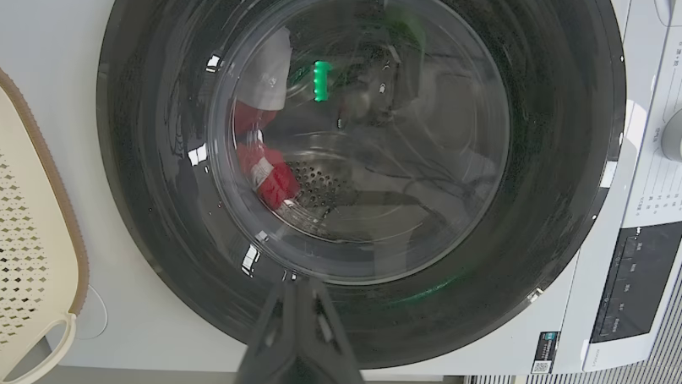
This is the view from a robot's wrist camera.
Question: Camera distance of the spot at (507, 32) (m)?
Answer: 0.352 meters

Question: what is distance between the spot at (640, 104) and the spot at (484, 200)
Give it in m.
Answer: 0.155 meters

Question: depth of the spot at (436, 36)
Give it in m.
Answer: 0.388 meters

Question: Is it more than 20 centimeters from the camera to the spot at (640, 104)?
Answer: Yep

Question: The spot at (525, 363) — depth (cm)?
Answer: 48.4 centimeters

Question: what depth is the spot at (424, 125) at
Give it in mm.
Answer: 428 millimeters

